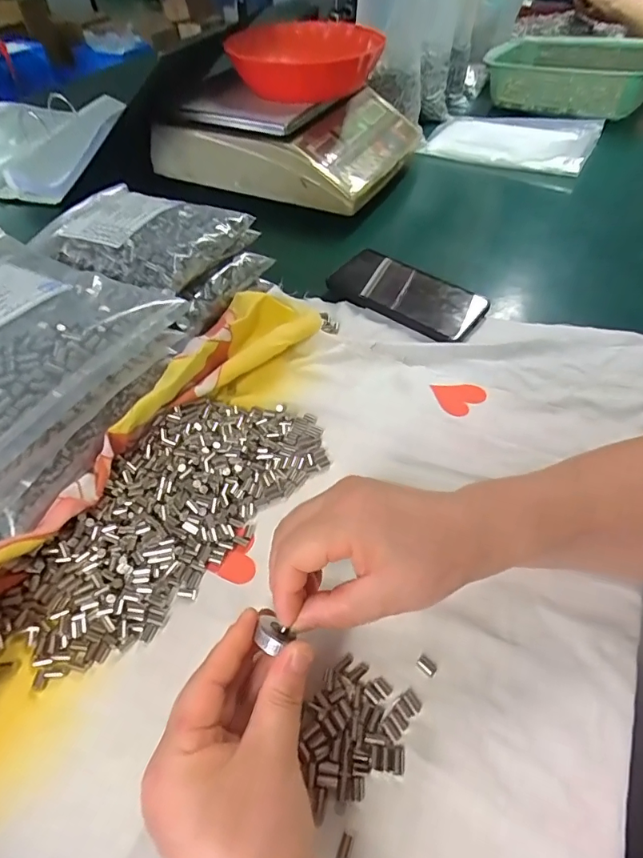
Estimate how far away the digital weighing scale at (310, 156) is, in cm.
69.3
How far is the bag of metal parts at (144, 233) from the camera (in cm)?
43.9
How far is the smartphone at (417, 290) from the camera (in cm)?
49.6
